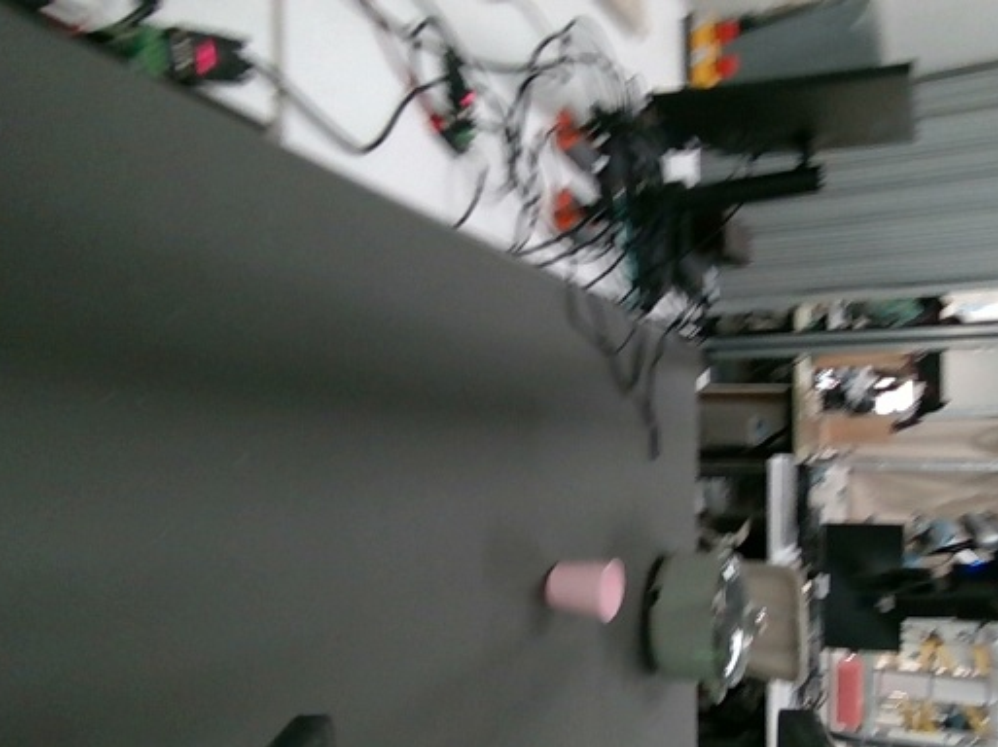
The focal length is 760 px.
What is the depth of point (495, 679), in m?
0.887
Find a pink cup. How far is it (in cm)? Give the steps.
Position in the image: (586, 588)
Edges: (545, 591), (623, 591)
Apparent size = 623 - 545 = 78 px
True size ≈ 10.5 cm
Distance from the camera = focal length * true size / apparent size = 760 * 10.5 / 78 = 102.3 cm
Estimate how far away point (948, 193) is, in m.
2.426
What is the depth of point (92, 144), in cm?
45.1
